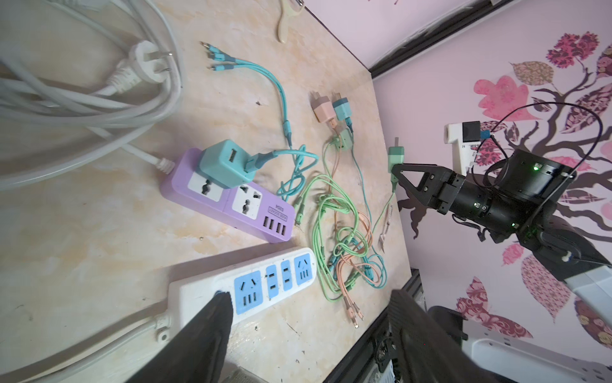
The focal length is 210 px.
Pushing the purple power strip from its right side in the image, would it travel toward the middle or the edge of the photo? the edge
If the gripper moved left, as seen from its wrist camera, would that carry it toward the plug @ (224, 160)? yes
